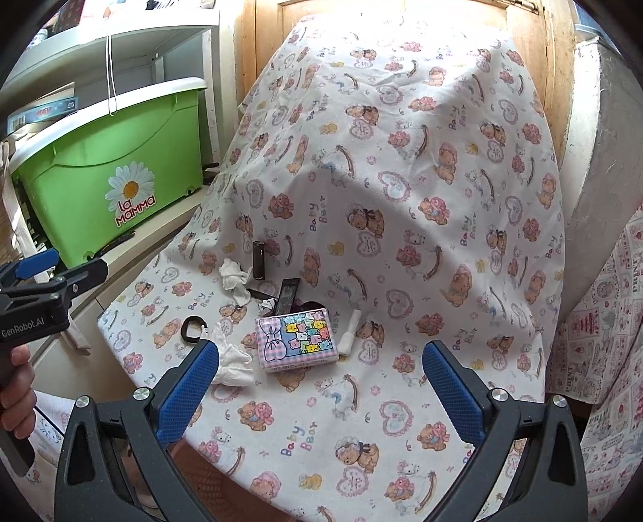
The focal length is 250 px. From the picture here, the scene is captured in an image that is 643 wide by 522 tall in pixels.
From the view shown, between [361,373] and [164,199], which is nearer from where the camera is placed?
[361,373]

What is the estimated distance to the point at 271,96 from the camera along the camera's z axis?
329 millimetres

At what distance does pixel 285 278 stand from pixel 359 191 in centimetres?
14.7

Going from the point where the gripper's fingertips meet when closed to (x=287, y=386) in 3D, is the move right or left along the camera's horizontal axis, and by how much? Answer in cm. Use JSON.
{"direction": "left", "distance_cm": 3.3}

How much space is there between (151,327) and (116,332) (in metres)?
0.063

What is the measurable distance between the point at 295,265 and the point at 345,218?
93 millimetres

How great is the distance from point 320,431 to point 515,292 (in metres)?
0.275

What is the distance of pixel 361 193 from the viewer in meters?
0.212

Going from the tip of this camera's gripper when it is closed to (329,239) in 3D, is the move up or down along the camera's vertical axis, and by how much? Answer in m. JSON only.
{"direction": "up", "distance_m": 0.068}

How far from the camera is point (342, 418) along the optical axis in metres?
0.189

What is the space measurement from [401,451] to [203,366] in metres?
0.182

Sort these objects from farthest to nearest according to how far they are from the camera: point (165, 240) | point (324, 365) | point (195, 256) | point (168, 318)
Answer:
point (165, 240) > point (195, 256) > point (168, 318) > point (324, 365)

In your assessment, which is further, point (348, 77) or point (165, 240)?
point (165, 240)

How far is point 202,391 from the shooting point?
3.43 inches

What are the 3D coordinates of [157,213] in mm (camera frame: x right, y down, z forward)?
(-360, -126, 449)

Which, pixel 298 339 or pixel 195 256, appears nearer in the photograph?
pixel 298 339

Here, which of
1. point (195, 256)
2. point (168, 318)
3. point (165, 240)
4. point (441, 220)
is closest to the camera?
point (441, 220)

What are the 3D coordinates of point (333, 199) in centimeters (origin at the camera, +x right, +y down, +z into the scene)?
(1.2, -6.8, 22.9)

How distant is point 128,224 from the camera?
38.0 cm

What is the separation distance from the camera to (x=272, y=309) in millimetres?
273

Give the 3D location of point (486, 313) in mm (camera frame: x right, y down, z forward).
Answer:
(168, 44, 208)

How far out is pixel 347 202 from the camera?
0.736 ft

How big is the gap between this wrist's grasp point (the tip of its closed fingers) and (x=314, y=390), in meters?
0.114

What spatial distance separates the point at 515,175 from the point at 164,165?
0.598 meters

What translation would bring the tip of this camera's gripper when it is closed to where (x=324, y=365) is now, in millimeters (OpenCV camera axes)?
(2, 58, 106)

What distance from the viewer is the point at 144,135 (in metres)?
0.322

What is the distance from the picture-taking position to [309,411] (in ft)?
0.644
